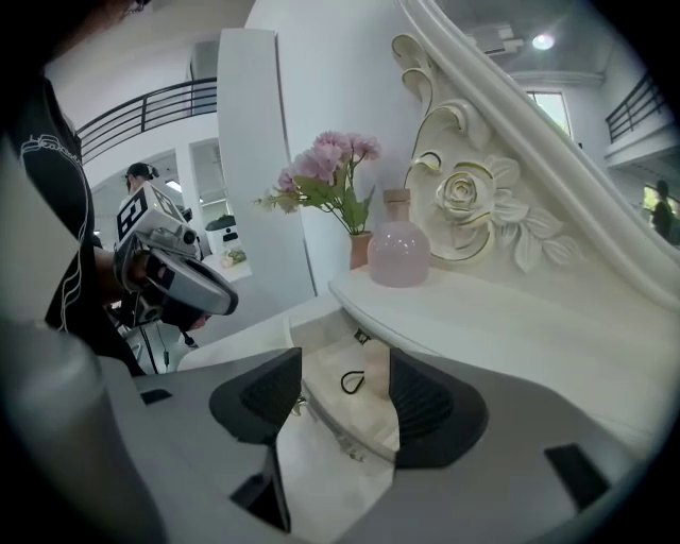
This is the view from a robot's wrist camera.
### The spot at pixel x=222, y=204 is it farther from camera than the spot at pixel x=347, y=180? Return a boolean.
true

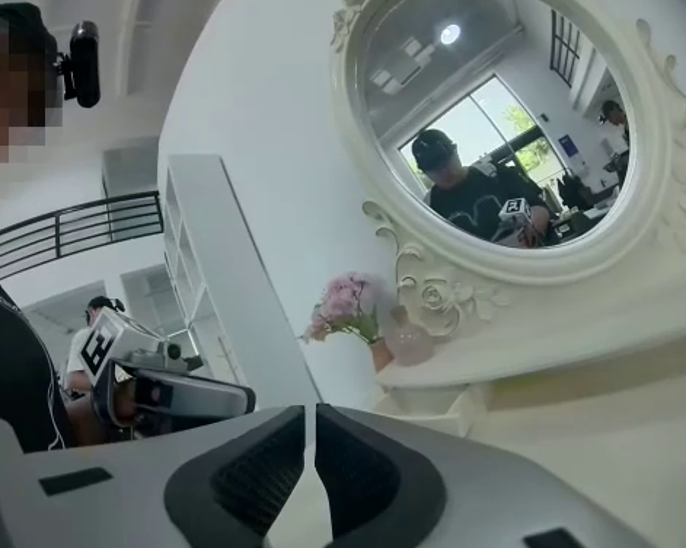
### The spot at pixel x=389, y=108 is it farther from camera than the spot at pixel x=302, y=353? Return a boolean.
false

